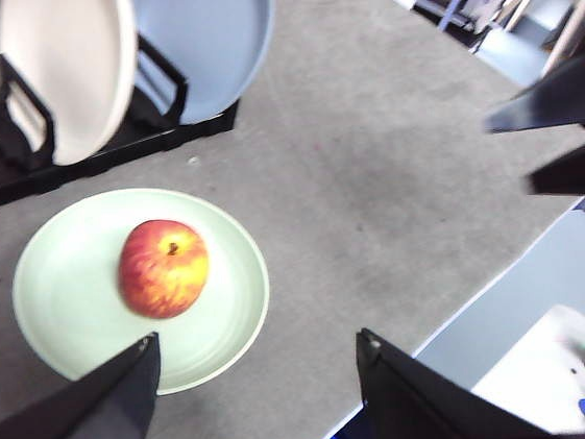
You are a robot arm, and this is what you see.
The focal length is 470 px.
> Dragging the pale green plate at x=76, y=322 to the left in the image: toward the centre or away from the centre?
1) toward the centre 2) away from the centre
2)
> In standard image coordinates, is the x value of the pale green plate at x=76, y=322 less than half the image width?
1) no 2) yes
2)
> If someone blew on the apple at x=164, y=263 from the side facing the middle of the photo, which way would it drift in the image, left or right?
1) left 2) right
1)
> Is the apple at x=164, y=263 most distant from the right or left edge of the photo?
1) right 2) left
1)
